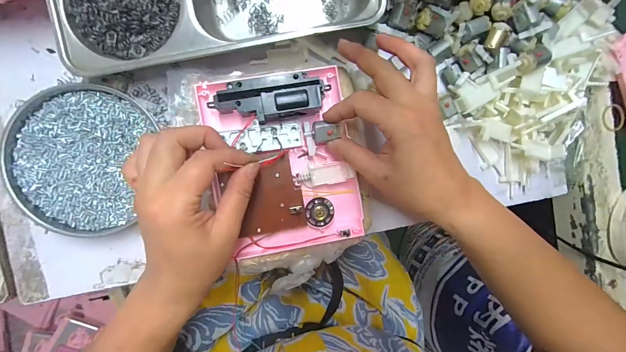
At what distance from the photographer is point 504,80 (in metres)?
0.295

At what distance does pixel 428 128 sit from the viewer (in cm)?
21.3

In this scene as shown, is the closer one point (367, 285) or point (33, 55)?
point (33, 55)

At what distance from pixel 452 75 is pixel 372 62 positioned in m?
0.127

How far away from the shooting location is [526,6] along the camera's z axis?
274 millimetres

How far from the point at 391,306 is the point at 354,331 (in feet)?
0.325

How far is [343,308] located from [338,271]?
4.2 cm

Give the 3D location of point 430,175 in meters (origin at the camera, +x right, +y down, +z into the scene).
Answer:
(0.086, 0.000, 0.212)

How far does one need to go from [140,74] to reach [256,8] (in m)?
0.133

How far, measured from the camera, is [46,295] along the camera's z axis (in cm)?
28.6

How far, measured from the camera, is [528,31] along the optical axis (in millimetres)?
281

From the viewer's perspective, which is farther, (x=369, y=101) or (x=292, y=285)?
(x=292, y=285)

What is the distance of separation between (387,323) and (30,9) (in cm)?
51.2

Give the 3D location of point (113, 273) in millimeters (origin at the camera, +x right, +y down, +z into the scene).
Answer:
(-201, 99, 293)

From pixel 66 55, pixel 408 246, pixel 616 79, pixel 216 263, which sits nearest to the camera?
pixel 216 263

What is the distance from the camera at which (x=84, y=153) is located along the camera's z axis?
0.276 metres

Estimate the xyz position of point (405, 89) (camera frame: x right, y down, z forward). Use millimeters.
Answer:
(72, -67, 225)

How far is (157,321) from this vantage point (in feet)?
0.692

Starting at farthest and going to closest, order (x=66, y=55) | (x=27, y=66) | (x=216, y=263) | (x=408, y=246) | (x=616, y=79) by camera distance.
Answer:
(x=408, y=246), (x=616, y=79), (x=27, y=66), (x=66, y=55), (x=216, y=263)

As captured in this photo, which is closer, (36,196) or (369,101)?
(369,101)

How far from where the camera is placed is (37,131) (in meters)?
0.264

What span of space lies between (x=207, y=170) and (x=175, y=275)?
3.06 inches

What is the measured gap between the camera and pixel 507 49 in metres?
0.298
